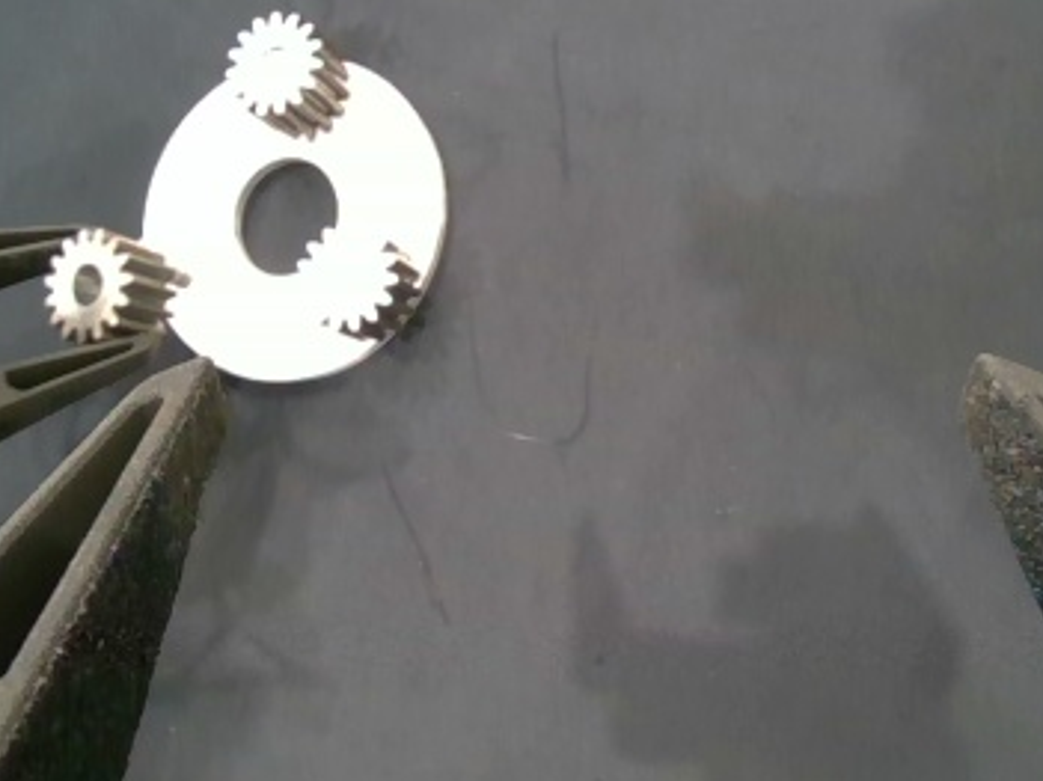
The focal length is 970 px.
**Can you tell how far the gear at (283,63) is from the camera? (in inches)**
14.7 inches

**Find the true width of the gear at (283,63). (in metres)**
0.045 metres

